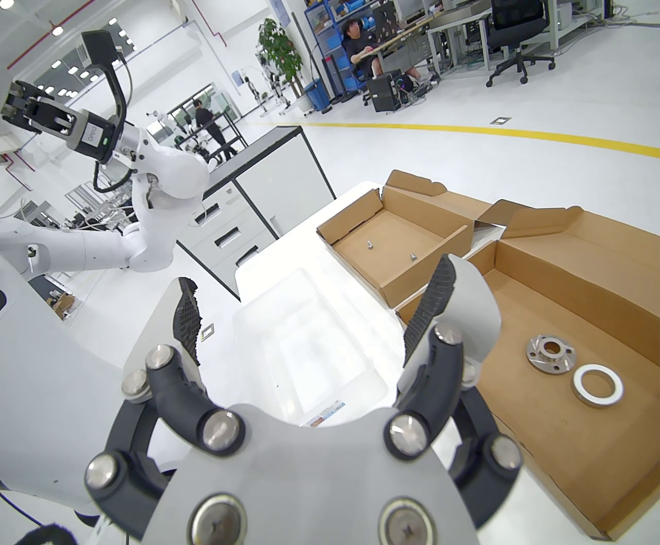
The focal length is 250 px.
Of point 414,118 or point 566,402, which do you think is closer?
point 566,402

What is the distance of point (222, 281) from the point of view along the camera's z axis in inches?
52.35

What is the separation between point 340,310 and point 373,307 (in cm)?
7.7

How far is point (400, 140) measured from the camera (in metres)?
2.672

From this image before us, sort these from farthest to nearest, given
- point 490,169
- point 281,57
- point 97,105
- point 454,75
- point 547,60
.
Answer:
1. point 97,105
2. point 281,57
3. point 454,75
4. point 547,60
5. point 490,169

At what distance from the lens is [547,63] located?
2331 millimetres

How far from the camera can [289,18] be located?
13.182ft

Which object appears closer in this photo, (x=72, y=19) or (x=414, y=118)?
(x=414, y=118)

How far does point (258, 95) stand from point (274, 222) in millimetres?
4893

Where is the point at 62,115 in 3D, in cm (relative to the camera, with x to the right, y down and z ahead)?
(-30.0, -17.3, 27.2)

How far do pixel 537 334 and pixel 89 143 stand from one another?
674 mm

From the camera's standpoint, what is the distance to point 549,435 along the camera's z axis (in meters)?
0.260

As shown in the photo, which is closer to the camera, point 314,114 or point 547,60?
point 547,60

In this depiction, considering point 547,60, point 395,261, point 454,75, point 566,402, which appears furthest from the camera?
point 454,75

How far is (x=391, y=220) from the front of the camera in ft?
2.254

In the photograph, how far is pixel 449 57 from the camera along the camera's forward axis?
3.534 meters

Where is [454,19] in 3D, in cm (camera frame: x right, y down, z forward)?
(172.9, -301.5, 279.5)

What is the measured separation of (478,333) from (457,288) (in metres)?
0.016

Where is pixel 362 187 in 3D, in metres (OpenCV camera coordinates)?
(0.165, -0.271, 0.894)

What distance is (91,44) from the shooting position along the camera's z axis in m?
0.256

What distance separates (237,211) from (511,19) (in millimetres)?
3530

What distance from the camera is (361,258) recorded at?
631 mm

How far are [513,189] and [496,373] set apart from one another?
5.362ft
